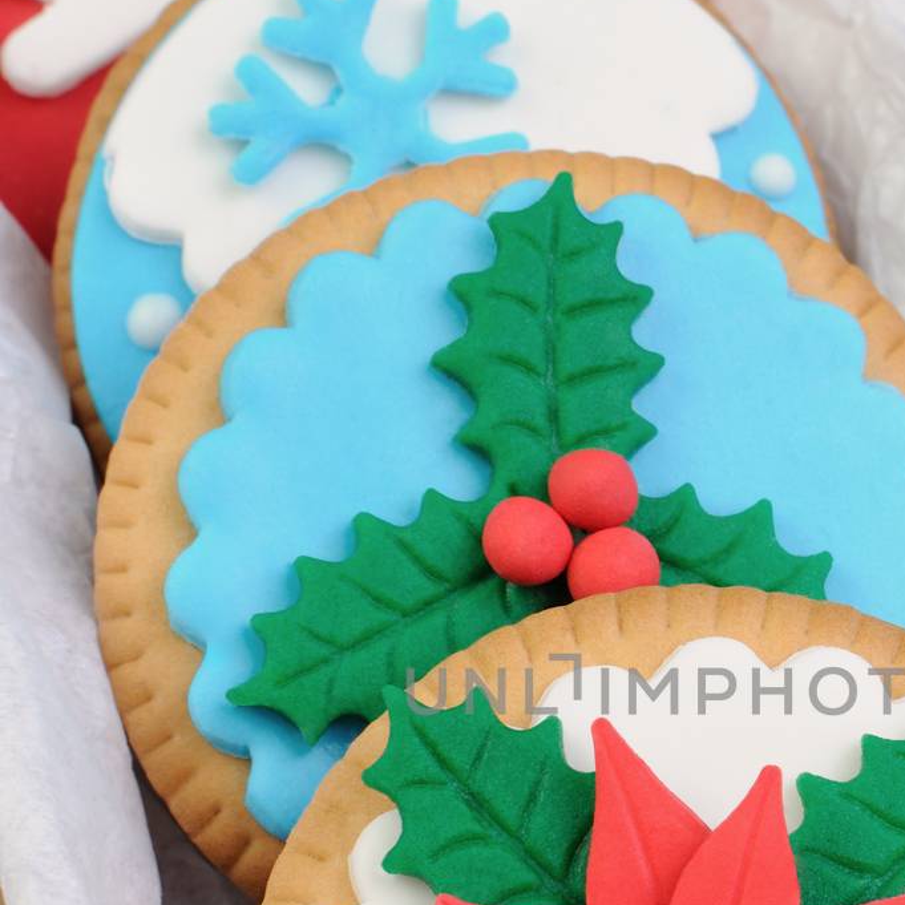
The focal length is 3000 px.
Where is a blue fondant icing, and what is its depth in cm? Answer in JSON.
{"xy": [403, 425], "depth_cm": 25.4}
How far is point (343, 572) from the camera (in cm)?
24.6
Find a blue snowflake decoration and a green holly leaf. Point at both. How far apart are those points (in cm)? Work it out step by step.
Blue snowflake decoration: at (360, 88), depth: about 27.0 cm
Green holly leaf: at (548, 340), depth: about 25.2 cm
Difference in the image plane: about 3.1 cm
Depth difference = 27.0 - 25.2 = 1.8 cm
Straight-line distance = sqrt(difference in the image plane^2 + depth difference^2) = sqrt(3.1^2 + 1.8^2) = 3.6 cm
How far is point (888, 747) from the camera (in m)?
0.237
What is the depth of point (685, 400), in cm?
25.9
